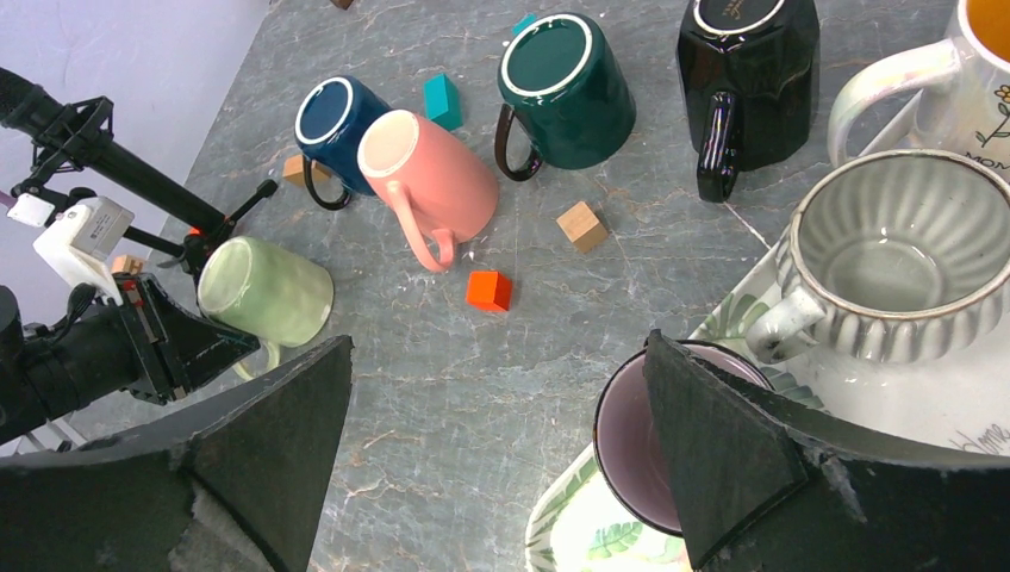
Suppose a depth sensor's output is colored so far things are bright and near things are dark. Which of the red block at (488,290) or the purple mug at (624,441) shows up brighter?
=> the red block
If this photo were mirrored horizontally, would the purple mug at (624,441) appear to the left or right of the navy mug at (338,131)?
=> left
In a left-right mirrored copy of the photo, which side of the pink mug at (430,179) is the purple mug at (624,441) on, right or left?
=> left
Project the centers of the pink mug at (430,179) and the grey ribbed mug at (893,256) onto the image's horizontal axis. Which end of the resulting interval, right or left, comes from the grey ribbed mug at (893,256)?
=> right
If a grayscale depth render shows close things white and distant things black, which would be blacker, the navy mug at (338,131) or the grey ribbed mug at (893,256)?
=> the navy mug
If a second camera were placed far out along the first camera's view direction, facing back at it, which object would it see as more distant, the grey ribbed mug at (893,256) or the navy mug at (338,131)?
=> the grey ribbed mug
